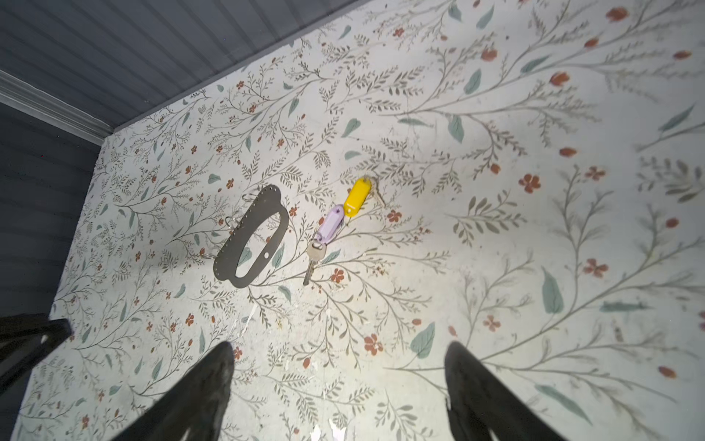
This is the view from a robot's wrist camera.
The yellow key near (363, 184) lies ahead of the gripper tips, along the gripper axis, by 22 cm.
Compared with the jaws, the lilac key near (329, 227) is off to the left.
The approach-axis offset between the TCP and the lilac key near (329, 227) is 20 cm.
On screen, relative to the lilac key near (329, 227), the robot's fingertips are lower.
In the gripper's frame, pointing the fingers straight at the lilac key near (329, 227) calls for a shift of 2 cm to the left and 6 cm down.
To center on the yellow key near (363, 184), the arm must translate right.
